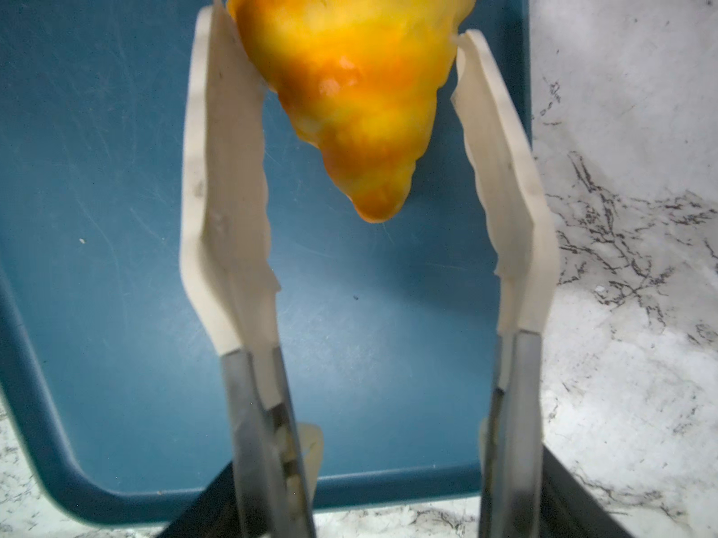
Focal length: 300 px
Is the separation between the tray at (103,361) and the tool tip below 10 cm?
No
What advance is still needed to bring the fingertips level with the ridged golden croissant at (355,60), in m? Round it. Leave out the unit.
0.04
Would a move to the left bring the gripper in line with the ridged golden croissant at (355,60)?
Yes
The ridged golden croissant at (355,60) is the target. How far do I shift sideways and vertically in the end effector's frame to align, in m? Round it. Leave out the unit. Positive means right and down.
(-0.01, -0.10)
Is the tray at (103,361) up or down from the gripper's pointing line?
down
